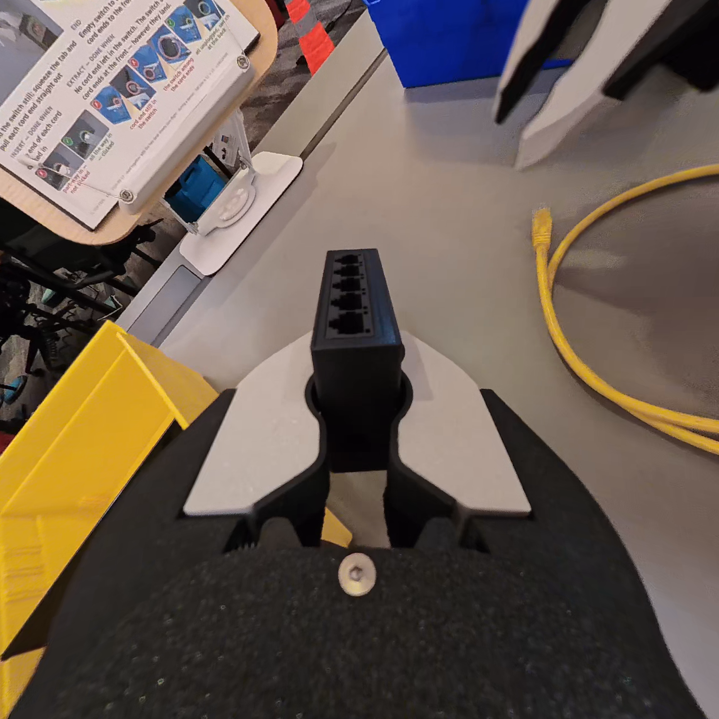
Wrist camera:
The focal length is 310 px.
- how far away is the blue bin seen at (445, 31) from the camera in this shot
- Around 32 centimetres.
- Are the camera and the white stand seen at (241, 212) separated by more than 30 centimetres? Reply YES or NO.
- YES.
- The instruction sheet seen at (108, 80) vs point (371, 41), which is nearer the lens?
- The instruction sheet seen at (108, 80), by the look of it.
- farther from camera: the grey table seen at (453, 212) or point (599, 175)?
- The grey table seen at (453, 212) is farther.
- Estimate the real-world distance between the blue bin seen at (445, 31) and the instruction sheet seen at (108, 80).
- Somewhere around 35 centimetres.
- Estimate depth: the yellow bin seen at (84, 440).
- About 32 centimetres from the camera.
